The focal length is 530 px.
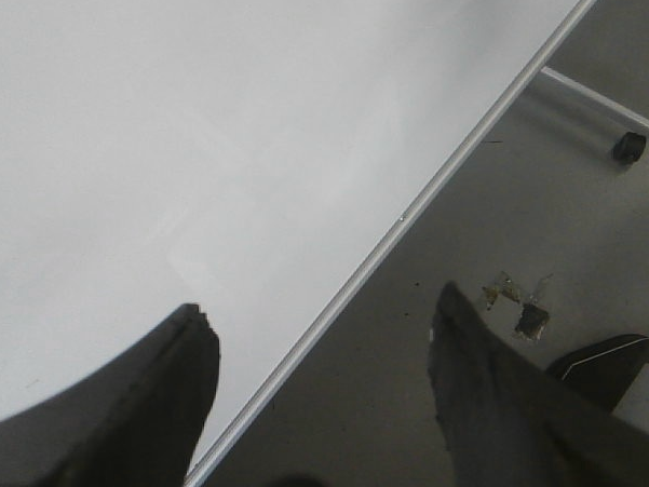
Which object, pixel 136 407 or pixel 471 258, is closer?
pixel 136 407

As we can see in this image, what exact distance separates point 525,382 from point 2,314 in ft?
1.007

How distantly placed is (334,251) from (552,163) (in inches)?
35.83

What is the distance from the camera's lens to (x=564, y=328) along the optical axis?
1.062 metres

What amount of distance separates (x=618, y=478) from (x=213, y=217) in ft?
1.058

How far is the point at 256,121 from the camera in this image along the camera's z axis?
0.357 m

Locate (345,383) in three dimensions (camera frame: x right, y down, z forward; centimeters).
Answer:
(4.2, 28.7, 109.9)

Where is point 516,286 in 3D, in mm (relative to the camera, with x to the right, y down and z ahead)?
(397, 89, 1104)

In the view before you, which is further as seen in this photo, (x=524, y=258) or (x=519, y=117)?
(x=519, y=117)

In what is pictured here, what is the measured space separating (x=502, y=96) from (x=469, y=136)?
0.050 meters

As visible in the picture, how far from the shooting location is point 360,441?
3.477ft

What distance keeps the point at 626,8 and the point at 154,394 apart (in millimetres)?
1523

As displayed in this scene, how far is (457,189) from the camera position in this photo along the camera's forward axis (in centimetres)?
119.2

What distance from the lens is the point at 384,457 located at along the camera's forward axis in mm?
1043

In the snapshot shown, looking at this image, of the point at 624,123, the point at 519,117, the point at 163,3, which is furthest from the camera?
the point at 519,117

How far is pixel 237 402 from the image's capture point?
1.418 ft

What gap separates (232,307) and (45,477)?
13.34 inches

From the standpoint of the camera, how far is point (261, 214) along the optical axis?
0.385 m

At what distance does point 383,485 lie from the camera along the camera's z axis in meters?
1.026

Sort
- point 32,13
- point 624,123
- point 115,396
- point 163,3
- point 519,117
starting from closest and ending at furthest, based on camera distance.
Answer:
point 115,396 → point 32,13 → point 163,3 → point 624,123 → point 519,117

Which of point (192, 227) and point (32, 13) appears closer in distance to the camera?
point (32, 13)

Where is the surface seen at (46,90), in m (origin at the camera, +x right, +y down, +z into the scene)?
(-0.147, -0.081, 0.279)

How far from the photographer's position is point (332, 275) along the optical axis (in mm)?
446
